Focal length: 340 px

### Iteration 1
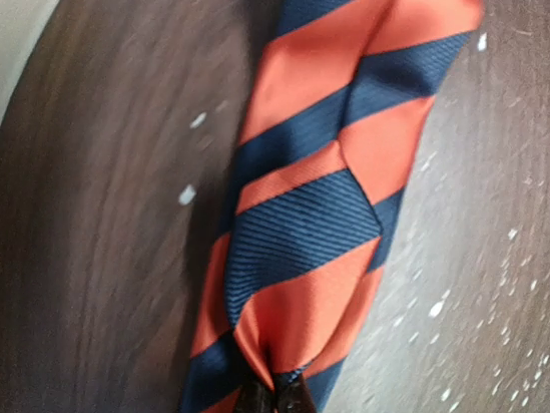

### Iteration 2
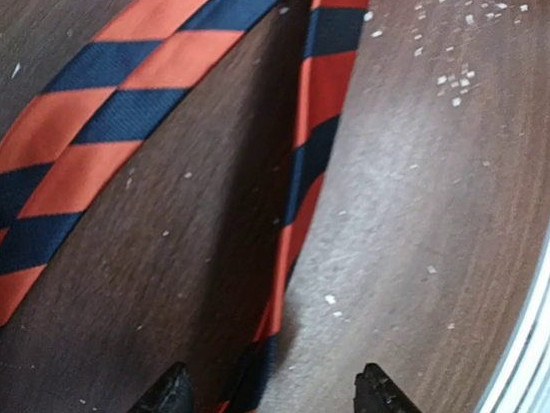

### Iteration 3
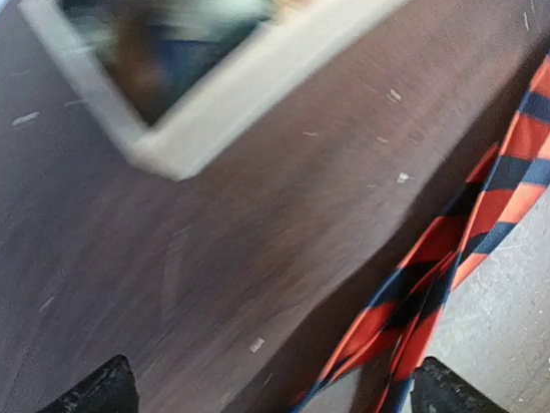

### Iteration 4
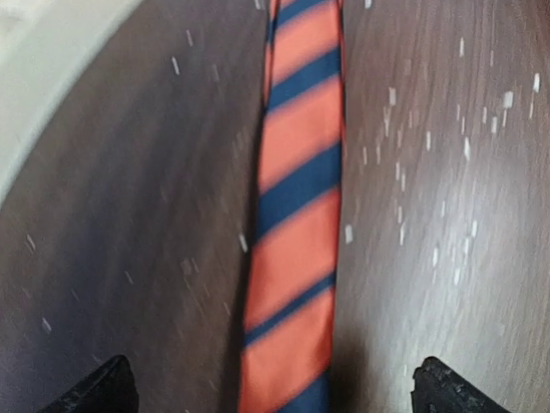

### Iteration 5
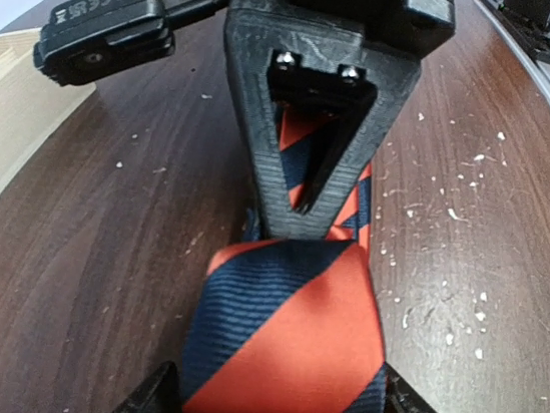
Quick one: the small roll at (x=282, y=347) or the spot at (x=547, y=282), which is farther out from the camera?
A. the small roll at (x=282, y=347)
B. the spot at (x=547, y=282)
B. the spot at (x=547, y=282)

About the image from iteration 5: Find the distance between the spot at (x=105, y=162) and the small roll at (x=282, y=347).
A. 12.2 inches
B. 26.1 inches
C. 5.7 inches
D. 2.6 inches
C. 5.7 inches

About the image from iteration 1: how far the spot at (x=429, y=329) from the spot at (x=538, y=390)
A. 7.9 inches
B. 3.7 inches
B. 3.7 inches

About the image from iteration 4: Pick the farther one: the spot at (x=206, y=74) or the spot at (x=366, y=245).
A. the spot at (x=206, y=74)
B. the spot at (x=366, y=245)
A. the spot at (x=206, y=74)

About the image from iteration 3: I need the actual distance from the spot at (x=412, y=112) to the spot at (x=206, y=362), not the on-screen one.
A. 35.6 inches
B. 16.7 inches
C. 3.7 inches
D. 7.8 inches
D. 7.8 inches

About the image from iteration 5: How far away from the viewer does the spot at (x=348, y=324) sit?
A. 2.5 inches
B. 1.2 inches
A. 2.5 inches

